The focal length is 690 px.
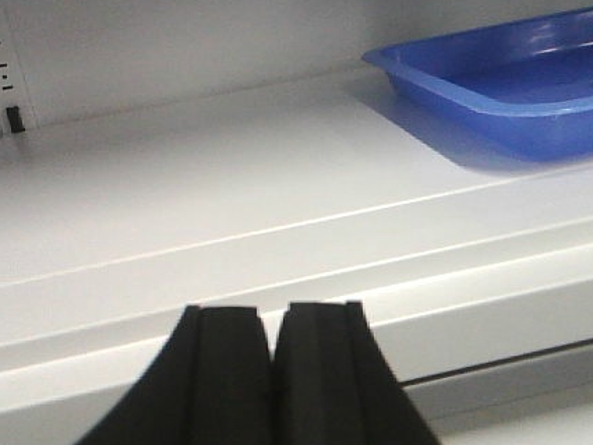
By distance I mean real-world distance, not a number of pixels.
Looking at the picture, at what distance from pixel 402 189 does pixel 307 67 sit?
0.341 meters

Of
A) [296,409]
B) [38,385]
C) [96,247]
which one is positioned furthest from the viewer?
[96,247]

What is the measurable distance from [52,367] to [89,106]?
41.9 cm

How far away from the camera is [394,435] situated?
83 mm

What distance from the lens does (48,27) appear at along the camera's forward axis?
23.13 inches

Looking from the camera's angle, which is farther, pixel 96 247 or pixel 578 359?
pixel 96 247

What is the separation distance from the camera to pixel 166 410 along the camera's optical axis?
0.280ft

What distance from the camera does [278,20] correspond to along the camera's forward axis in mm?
623

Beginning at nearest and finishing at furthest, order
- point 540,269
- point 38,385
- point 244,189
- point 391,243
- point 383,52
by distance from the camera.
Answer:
point 38,385, point 540,269, point 391,243, point 244,189, point 383,52

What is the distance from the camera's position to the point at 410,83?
414mm

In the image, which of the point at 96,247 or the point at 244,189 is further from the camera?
the point at 244,189

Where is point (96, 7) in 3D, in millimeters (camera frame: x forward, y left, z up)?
(590, 175, 189)

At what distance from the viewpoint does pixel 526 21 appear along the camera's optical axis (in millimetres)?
545

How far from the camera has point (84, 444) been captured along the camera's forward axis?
3.09 inches

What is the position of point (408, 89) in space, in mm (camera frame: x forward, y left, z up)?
(461, -75, 89)

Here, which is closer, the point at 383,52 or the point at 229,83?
the point at 383,52

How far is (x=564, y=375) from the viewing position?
10.10 inches

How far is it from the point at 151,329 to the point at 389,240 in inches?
3.89

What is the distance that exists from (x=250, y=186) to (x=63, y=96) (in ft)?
1.036

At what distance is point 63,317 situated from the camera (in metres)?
0.259

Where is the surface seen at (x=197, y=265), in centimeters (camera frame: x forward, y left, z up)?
(28.6, 4.1, -1.8)

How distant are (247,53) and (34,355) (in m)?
0.436

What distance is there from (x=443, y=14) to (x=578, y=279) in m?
0.460
